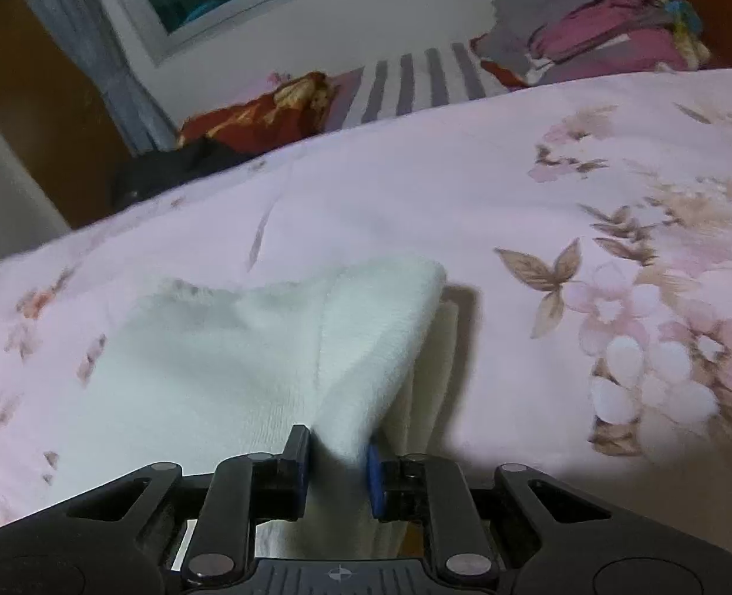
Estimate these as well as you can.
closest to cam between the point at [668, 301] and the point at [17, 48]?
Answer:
the point at [668, 301]
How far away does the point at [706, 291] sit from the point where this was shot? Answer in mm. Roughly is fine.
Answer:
Looks like 172 mm.
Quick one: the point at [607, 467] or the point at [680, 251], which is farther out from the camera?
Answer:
Probably the point at [680, 251].
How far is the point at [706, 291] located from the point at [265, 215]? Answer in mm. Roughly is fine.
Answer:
Just about 318 mm.
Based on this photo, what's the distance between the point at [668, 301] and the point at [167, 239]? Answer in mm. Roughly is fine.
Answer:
The distance is about 412 mm.
